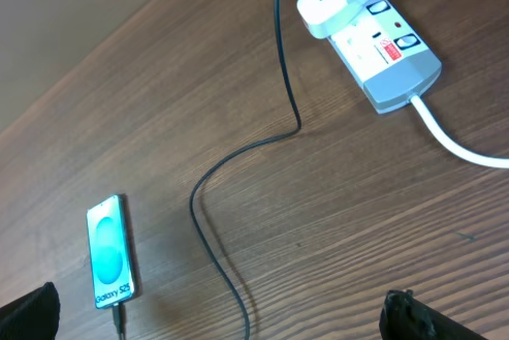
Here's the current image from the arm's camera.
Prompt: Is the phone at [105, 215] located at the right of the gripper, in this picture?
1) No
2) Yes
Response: 1)

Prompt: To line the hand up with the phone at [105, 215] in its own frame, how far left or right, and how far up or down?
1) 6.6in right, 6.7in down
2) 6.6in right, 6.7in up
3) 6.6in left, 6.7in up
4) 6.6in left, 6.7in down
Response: 4)

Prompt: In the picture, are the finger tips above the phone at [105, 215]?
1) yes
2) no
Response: 2)

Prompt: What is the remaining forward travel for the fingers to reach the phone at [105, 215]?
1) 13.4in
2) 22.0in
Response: 1)

